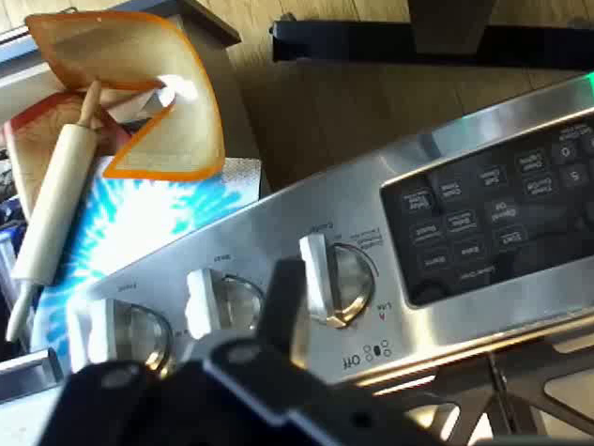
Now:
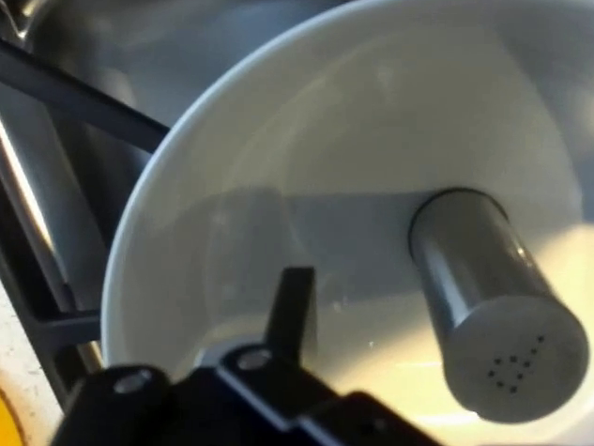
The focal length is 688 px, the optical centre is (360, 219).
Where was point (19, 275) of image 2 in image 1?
out of view
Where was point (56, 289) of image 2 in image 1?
out of view
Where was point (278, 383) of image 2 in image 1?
on the gripper
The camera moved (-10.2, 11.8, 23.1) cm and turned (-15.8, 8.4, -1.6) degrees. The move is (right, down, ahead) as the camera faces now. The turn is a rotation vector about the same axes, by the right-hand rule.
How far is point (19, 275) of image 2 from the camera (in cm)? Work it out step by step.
Match in image 1: out of view, so can't triangulate
Depth ≈ 23.9 cm
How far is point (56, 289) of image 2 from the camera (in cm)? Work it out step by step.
Match in image 1: out of view, so can't triangulate
Depth ≈ 25.0 cm
